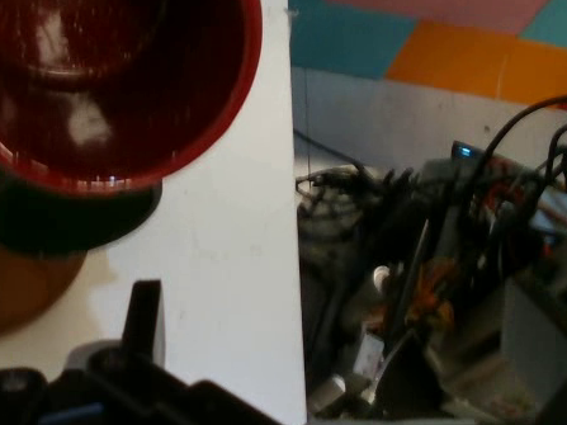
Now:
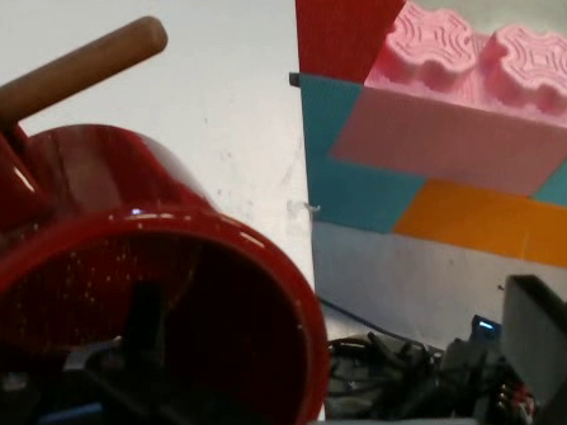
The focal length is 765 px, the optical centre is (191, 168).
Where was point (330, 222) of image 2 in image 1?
[324, 70]
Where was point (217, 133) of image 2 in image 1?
out of view
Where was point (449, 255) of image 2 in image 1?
[438, 98]
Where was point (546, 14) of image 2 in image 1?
out of view
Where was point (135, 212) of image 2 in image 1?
out of view
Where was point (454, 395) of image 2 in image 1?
[429, 205]
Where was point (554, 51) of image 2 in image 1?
out of view
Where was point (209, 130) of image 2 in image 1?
out of view
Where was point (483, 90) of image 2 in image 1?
out of view
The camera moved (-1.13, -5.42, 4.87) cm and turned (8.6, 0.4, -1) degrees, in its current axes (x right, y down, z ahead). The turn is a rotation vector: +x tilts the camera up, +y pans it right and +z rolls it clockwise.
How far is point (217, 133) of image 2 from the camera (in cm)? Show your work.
Match in image 1: out of view, so can't triangulate
Estimated depth ≈ 55.2 cm
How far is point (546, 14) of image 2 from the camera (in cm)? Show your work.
Match in image 1: out of view, so can't triangulate
Estimated depth ≈ 170.7 cm
